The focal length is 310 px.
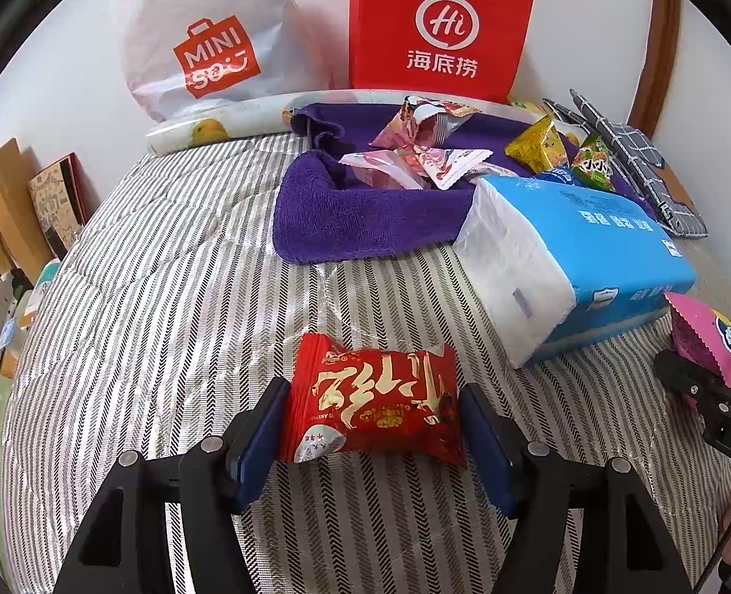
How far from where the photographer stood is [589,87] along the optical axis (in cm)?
40.7

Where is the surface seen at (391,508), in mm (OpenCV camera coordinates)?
(9, 76, 91)

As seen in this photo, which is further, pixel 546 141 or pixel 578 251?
pixel 546 141

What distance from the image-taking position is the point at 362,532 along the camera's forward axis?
0.09 m

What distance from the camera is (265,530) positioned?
0.271 feet

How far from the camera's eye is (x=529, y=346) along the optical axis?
0.388ft

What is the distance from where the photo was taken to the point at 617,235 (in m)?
0.11

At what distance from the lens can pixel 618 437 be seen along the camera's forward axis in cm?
10.3

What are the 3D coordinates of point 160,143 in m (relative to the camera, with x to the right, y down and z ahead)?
(-0.245, -0.184, 0.269)

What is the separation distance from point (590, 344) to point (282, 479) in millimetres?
169

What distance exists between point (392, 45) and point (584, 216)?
0.33 m

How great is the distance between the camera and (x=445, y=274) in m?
0.17

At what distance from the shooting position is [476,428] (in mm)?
86

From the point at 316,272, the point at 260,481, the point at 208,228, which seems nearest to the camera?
the point at 260,481

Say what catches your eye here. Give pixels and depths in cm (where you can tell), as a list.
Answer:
- red paper bag (439, 30)
- red snack packet (375, 407): 9.3 cm
- striped bedspread (171, 278): 16.1 cm
- purple towel (360, 213): 15.6 cm
- white plastic bag (211, 54)

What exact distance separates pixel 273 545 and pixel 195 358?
9.1cm

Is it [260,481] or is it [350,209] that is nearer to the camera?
[260,481]

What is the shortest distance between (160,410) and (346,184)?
0.509 ft
